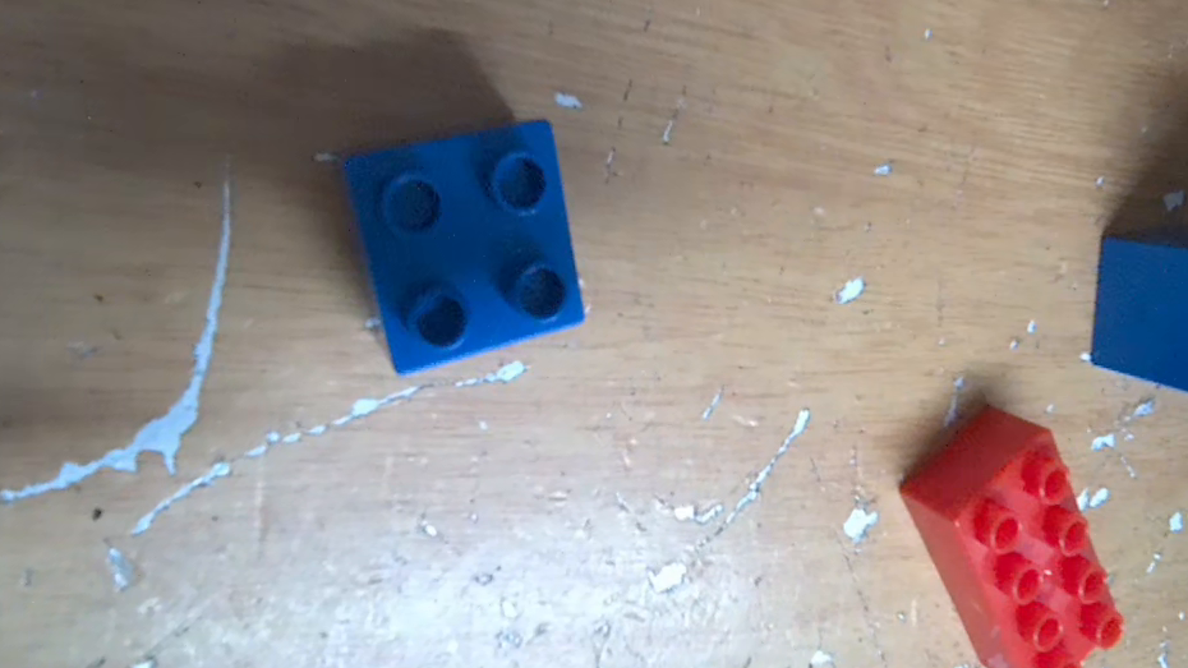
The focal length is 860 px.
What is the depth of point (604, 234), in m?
0.163
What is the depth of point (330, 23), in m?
0.136
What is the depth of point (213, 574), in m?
0.146
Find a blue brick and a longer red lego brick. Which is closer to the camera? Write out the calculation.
Blue brick: pixel (457, 203), depth ≈ 13.0 cm
Longer red lego brick: pixel (1003, 529), depth ≈ 19.9 cm
Depths: 13.0 < 19.9
Closer to the camera: blue brick
